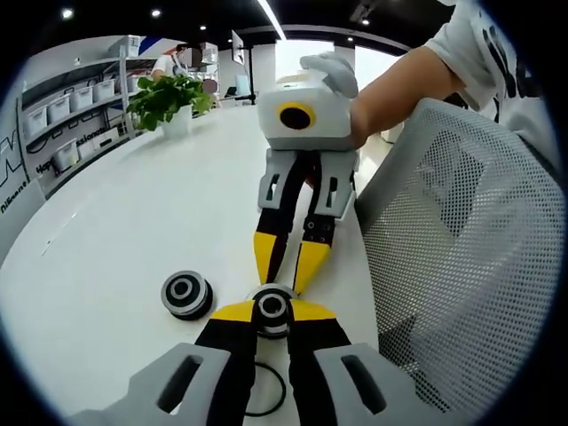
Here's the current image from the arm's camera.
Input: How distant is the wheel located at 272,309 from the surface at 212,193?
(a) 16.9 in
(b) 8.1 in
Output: (b)
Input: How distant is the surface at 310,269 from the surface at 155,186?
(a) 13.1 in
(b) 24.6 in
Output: (a)
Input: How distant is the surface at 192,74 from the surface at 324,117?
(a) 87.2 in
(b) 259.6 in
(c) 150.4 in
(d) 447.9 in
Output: (c)
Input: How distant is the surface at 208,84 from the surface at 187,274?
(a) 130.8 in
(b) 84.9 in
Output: (b)
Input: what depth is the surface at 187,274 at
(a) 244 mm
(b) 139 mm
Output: (b)
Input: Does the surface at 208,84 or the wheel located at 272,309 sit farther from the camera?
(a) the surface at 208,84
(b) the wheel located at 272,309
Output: (a)
